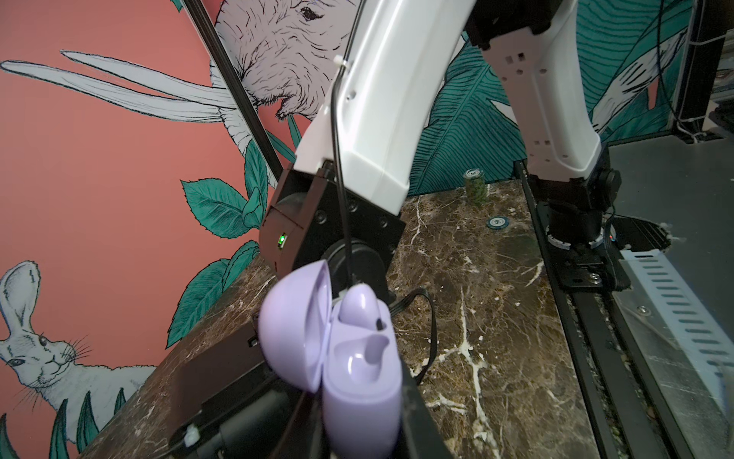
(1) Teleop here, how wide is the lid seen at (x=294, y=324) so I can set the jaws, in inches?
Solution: 0.8 in.
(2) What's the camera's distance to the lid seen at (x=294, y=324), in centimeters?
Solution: 6.4 cm.
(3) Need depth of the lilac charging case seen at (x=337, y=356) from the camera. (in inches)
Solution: 2.6 in.
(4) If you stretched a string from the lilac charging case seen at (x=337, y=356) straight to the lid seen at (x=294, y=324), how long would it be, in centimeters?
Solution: 1.3 cm.
